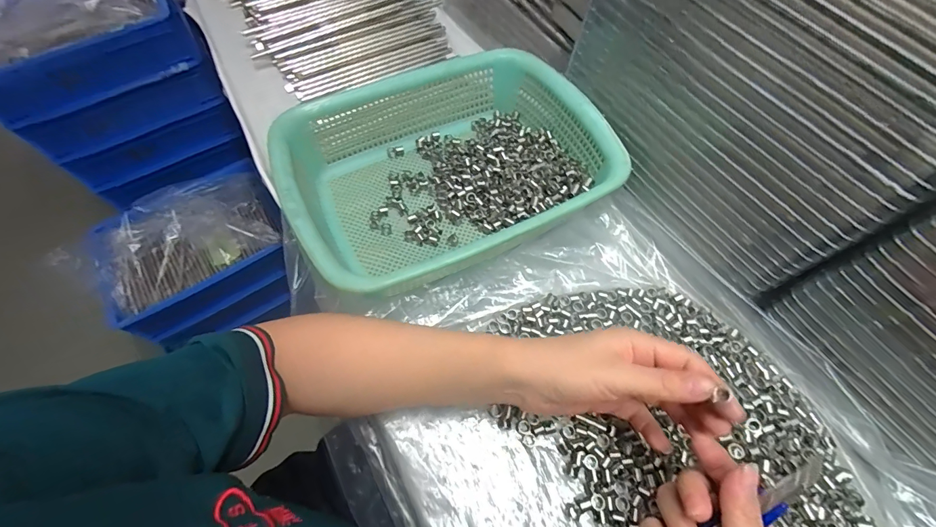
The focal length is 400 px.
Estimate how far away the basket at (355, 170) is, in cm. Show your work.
Edge pixels: (290, 229), (601, 112)
Actual span ~ 33.1 cm
Span in the image = sqrt((601 - 290)**2 + (229 - 112)**2) = 332 px
Depth = focal length * actual span / span in the image = 400 * 33.1 / 332 = 39.9 cm
